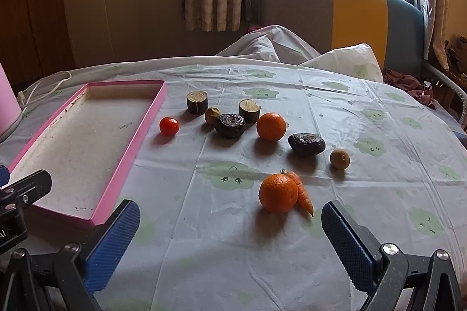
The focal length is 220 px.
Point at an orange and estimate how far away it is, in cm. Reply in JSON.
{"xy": [278, 190], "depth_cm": 19.6}
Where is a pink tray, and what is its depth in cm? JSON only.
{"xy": [89, 143], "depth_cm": 28.2}
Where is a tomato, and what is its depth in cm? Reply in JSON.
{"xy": [170, 125], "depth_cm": 30.0}
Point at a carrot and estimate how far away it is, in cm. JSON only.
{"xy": [303, 199], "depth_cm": 21.1}
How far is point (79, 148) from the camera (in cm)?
27.1
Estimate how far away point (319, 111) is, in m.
0.371
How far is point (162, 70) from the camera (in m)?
0.484
